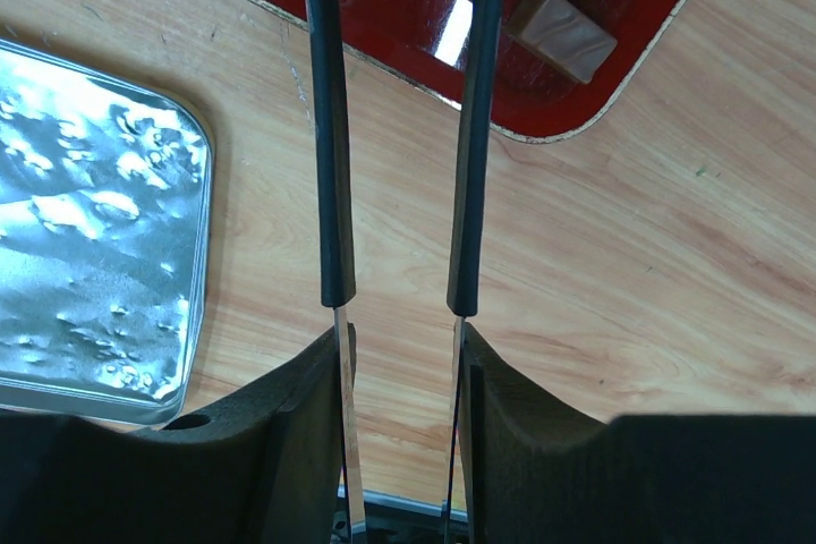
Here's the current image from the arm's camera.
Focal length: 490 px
<question>How far off is the glossy red tray at pixel (405, 34) from whoever took this picture?</question>
<answer>7 inches</answer>
<question>How far must I push the gripper forward so the fingertips line up with the shiny silver tray at pixel (82, 153)?</question>
<answer>3 inches</answer>
<question>Would the gripper have to move left or right to meet the shiny silver tray at pixel (82, 153)?</question>
<answer>left</answer>
